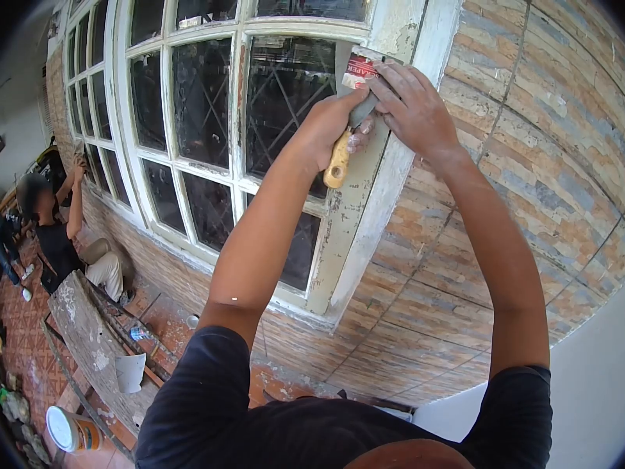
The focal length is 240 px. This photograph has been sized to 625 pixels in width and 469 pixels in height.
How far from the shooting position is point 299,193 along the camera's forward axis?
0.979ft

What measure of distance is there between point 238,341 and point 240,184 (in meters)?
0.407

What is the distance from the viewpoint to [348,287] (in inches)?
25.79

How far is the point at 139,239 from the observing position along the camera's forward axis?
1.065 metres

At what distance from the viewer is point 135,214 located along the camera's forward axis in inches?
36.77

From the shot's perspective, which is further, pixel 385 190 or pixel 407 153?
pixel 385 190

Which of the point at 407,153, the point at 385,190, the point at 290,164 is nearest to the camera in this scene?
the point at 290,164

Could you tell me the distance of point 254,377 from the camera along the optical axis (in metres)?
1.292

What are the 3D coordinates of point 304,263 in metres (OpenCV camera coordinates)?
(-0.023, 0.090, 0.733)

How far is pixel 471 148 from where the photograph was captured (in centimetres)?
30.2

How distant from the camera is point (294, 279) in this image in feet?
2.486

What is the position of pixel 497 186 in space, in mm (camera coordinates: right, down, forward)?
(314, -86, 312)

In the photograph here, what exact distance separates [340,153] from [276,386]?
1434mm

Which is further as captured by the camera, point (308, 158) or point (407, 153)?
point (407, 153)

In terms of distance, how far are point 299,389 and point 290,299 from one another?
0.876 m

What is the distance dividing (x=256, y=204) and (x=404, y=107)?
0.228 metres

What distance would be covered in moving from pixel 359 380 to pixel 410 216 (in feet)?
3.448

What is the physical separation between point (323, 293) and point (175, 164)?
1.977ft

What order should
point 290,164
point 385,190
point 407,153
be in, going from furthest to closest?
point 385,190, point 407,153, point 290,164

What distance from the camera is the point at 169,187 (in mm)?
744

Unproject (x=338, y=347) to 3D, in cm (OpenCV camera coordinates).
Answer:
(10.3, 45.2, 88.0)

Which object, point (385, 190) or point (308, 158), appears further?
point (385, 190)

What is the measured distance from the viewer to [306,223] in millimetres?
747
